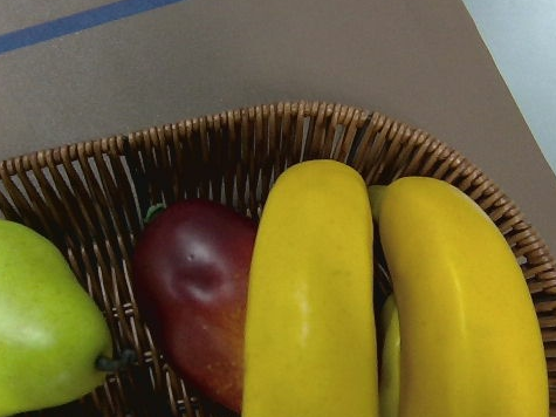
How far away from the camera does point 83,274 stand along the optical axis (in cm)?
24.4

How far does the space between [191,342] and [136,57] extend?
0.508 feet

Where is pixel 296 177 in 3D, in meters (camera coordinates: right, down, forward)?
(0.006, -0.011, 0.185)

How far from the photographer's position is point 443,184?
0.656 feet

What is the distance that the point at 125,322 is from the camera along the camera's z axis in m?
0.24

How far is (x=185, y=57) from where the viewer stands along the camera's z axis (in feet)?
0.91

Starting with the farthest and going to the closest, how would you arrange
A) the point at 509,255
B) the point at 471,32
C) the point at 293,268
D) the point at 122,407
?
1. the point at 471,32
2. the point at 122,407
3. the point at 509,255
4. the point at 293,268

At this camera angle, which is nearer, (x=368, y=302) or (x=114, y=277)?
(x=368, y=302)

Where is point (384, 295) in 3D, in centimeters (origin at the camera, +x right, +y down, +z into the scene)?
(3.8, 3.1, 19.7)

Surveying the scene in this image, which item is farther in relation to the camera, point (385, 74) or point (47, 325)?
point (385, 74)

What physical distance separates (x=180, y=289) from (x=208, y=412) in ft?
0.24

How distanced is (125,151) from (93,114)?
0.187 ft

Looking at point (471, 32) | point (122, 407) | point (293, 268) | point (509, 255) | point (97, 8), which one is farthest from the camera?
point (471, 32)

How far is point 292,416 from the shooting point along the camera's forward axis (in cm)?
14.2

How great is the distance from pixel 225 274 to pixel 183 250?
18 mm

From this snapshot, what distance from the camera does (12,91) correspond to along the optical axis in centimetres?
26.2

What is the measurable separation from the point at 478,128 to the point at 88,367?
223mm

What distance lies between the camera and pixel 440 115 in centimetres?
28.8

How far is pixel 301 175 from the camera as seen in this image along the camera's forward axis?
0.19m

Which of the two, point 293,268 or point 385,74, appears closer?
point 293,268

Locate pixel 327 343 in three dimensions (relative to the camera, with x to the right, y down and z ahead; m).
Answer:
(0.013, 0.037, 0.148)

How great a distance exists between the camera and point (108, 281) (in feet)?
0.80

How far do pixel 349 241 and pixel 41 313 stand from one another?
10.2 centimetres
